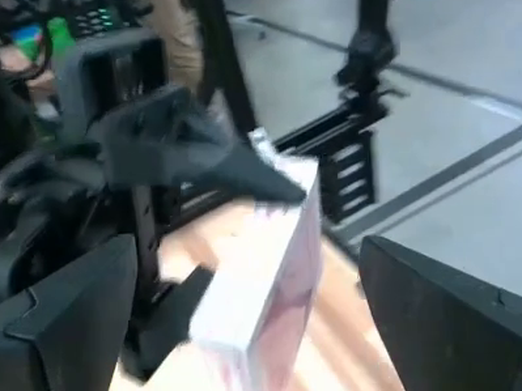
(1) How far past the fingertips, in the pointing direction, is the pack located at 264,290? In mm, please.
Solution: The pack located at 264,290: 15mm.
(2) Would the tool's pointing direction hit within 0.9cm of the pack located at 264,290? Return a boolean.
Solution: false
